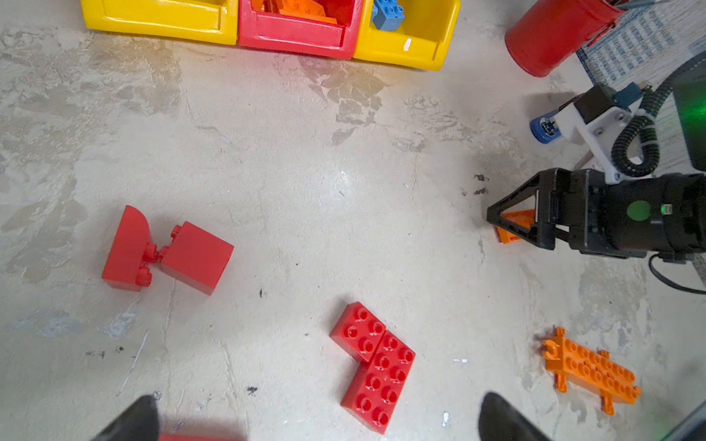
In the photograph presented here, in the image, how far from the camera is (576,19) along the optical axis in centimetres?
47.8

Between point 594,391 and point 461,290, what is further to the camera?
point 594,391

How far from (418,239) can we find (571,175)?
0.142m

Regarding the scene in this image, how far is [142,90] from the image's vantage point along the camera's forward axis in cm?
27.3

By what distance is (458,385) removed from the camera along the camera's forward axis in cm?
31.4

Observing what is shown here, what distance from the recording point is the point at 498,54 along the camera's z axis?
535mm

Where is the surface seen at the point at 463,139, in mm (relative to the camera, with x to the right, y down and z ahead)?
(135, -94, 432)

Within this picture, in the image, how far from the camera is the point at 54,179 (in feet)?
0.731

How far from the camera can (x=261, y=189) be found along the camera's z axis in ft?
0.956

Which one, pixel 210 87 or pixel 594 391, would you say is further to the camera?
pixel 594 391

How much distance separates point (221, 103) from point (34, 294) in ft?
0.653

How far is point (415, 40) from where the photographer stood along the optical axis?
15.07 inches

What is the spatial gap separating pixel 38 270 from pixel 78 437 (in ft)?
0.339

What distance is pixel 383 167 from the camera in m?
0.361

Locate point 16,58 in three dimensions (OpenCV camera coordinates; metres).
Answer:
(-0.267, -0.120, 0.236)

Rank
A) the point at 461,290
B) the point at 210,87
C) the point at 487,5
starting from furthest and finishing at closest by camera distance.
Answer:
1. the point at 487,5
2. the point at 461,290
3. the point at 210,87

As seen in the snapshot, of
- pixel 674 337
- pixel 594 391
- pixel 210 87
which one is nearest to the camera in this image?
pixel 210 87

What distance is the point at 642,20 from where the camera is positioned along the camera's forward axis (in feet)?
2.030

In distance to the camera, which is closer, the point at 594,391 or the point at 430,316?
the point at 430,316

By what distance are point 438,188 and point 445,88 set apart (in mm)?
147

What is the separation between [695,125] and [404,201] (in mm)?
209

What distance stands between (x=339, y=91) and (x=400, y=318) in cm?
23.3

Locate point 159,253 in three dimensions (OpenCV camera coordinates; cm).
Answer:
(-13.1, 2.1, 21.4)
